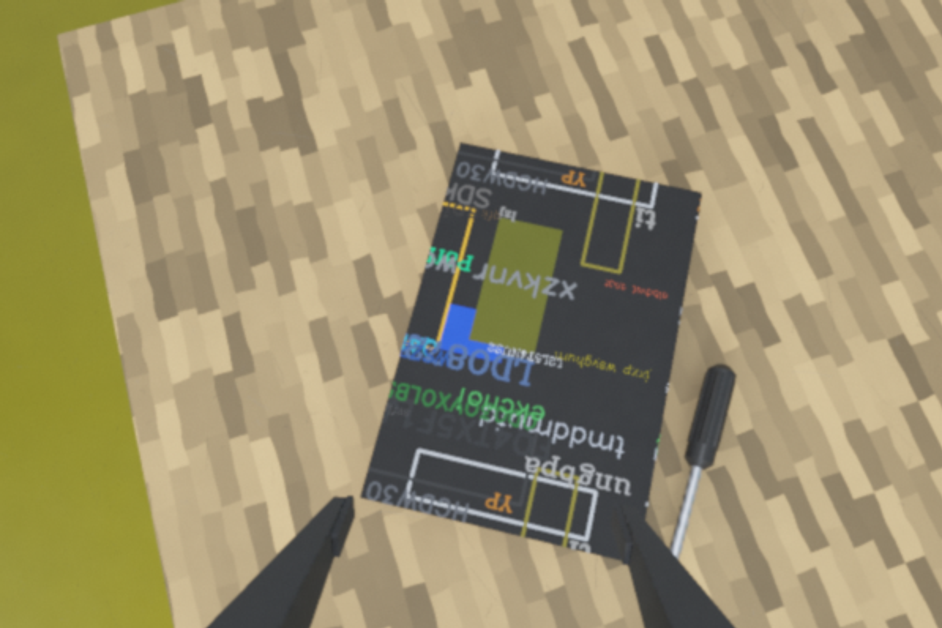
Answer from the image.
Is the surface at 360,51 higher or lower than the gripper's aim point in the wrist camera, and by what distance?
up 13.6 centimeters

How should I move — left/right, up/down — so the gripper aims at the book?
right 2.2 centimeters / up 0.6 centimeters

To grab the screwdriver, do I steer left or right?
right

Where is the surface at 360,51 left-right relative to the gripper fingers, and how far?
left 6.9 centimeters

